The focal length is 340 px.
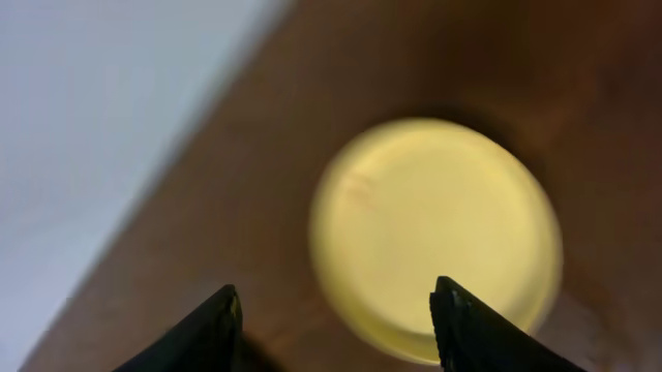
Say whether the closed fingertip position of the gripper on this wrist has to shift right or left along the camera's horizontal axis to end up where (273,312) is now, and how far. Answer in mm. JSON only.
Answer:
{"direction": "left", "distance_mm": 62}

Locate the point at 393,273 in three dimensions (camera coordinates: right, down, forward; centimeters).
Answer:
(5.9, 8.0, 30.3)

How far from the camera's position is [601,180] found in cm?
22.9

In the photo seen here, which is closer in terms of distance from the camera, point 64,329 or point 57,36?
point 57,36

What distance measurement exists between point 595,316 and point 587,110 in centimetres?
14.3

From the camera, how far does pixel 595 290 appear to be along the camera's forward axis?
224 millimetres

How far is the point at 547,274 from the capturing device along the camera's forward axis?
23.9 cm

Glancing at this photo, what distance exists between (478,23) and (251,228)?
0.32m

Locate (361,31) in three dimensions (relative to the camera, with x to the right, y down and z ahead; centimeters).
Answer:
(3.6, -16.4, 35.9)

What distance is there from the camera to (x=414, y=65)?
12.58 inches

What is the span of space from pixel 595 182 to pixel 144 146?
52.0 cm

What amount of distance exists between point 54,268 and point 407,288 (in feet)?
2.02

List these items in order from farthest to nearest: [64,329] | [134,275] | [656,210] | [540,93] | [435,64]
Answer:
[64,329] > [134,275] > [435,64] > [540,93] > [656,210]

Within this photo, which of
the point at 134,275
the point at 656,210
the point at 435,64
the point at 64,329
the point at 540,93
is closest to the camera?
the point at 656,210

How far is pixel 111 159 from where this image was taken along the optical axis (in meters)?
0.47

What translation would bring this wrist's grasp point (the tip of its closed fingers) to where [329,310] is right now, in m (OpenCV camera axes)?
(0.002, 0.093, 0.245)

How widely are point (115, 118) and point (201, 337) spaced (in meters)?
0.45

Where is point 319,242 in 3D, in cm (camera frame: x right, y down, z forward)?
(-0.9, 6.1, 35.5)

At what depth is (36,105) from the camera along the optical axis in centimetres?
37.3

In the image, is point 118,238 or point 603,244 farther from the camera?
point 118,238

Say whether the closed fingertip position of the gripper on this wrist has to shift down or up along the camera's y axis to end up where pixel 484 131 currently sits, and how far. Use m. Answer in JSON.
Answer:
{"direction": "up", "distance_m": 0.079}

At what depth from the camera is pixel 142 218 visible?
1.860 feet

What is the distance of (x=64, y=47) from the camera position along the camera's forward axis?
1.134ft

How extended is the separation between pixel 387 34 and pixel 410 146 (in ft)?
0.41

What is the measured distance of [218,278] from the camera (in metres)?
0.44

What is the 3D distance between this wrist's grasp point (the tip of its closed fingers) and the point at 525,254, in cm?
21.2

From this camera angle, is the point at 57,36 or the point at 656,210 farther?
the point at 57,36
